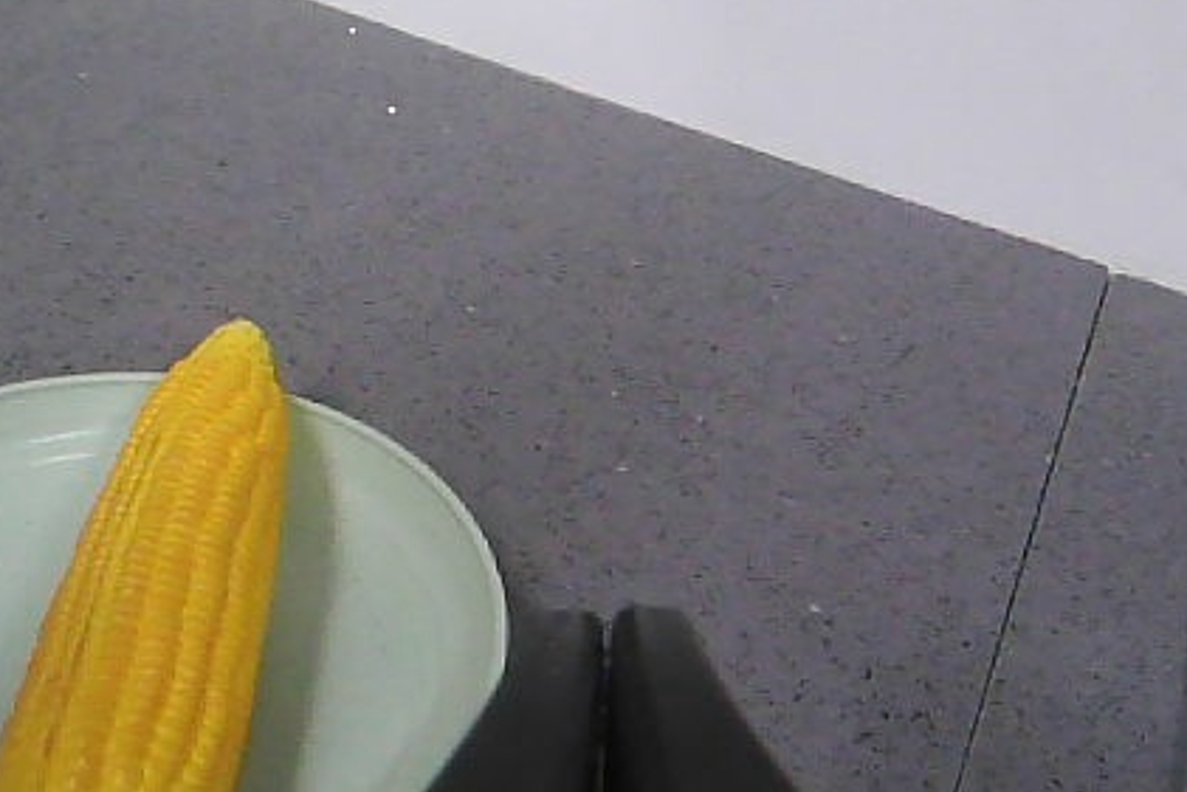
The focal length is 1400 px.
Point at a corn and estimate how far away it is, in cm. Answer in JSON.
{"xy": [125, 734], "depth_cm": 29.5}
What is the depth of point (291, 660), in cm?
36.2
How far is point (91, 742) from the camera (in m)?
0.294
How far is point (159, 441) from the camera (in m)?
0.361
